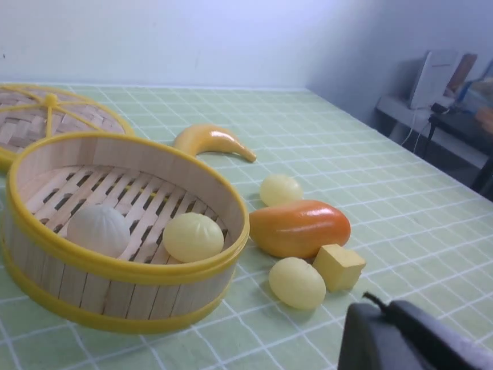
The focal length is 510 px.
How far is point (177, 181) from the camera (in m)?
0.550
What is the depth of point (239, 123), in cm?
87.0
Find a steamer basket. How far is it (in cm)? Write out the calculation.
Position in the image: (134, 293)
Edge pixels: (3, 214), (240, 252)
Size in the image = √((240 − 3)² + (252 − 214)²) = 240 px
Physical size ≈ 19.7 cm
Distance = focal length × physical size ÷ size in the image = 510 × 19.7 ÷ 240 = 41.9 cm
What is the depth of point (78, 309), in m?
0.396
